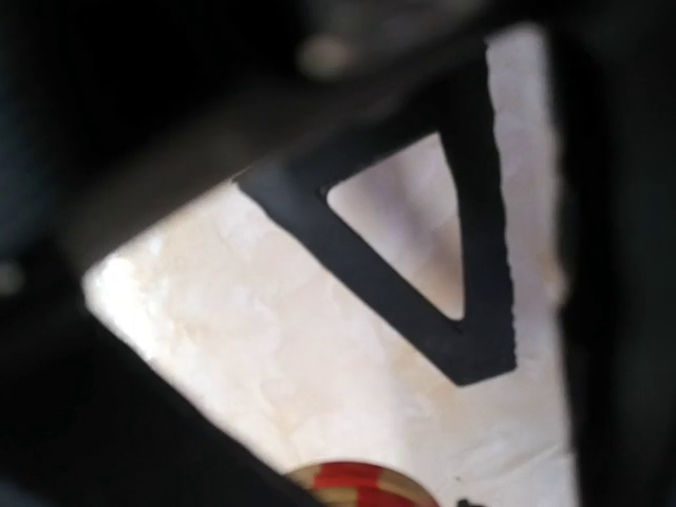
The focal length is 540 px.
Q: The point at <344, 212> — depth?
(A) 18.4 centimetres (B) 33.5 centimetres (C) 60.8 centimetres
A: A
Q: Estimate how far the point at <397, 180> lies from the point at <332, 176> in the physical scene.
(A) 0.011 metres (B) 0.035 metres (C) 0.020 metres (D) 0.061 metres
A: D
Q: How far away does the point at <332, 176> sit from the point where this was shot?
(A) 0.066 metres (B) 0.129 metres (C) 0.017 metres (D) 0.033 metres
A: B
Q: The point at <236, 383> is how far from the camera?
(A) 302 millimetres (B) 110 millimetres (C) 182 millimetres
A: C
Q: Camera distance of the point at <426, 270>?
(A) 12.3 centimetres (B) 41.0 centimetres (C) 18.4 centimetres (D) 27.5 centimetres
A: C
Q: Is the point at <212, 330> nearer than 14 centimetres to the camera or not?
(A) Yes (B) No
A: B
